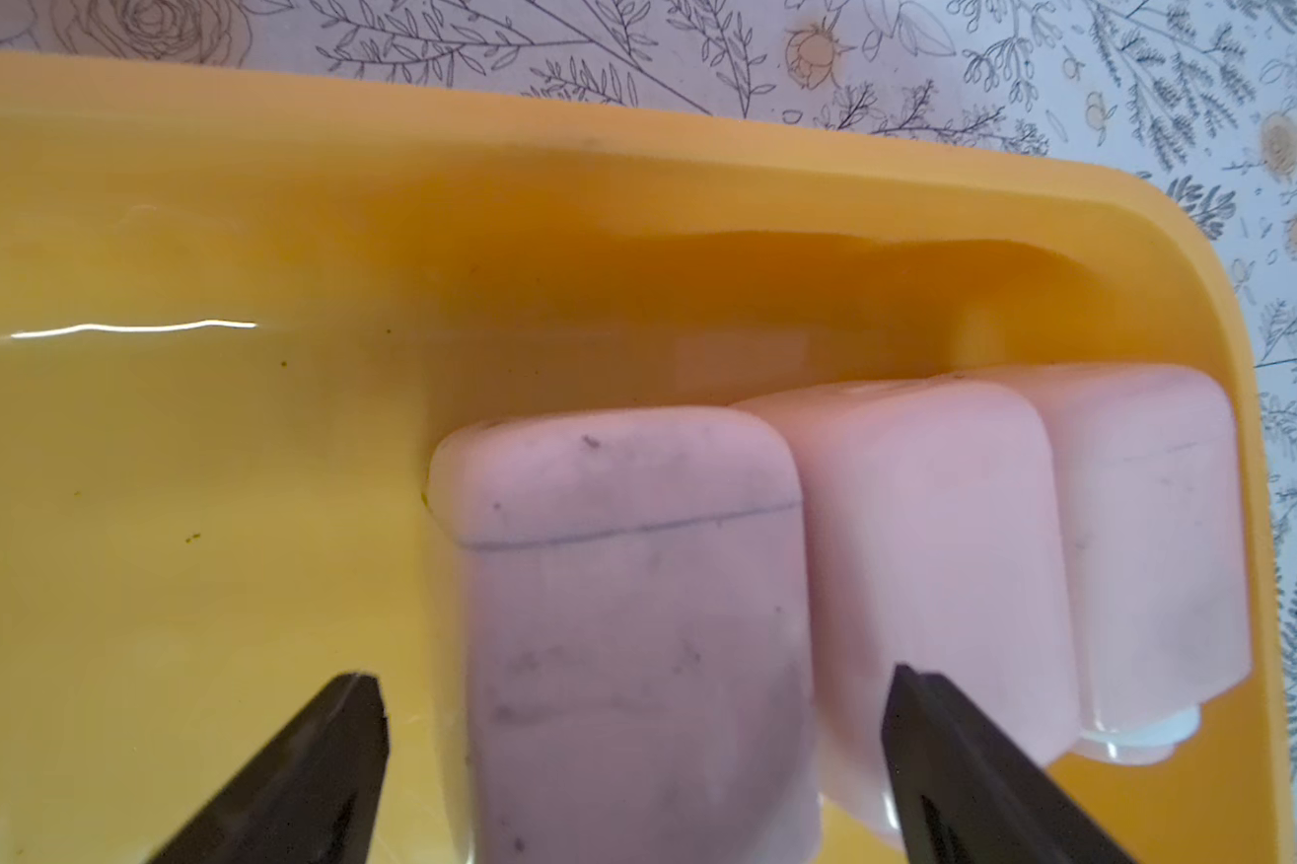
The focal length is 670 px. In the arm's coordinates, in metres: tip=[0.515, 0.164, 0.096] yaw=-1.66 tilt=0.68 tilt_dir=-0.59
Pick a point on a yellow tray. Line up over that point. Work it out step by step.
Yellow tray: at (46, 556)
Where the gripper would land: (634, 720)
Error right in the image ≈ -0.097 m
Error up in the image ≈ 0.013 m
Image right, in the arm's axes = (cos(yaw), sin(yaw)) = (cos(-1.66), sin(-1.66)) = (-0.089, -0.996)
Image up, in the arm's axes = (-sin(yaw), cos(yaw)) = (0.996, -0.089)
Move = error right × image right + error up × image up = -0.097 × (-0.089, -0.996) + 0.013 × (0.996, -0.089) = (0.022, 0.095) m
Target = tip + move = (0.515, 0.164) + (0.022, 0.095) = (0.537, 0.259) m
Length of the move = √(0.022² + 0.095²) = 0.098 m
Already lined up (within 0.02 m)? 0.098 ≥ 0.02, so no
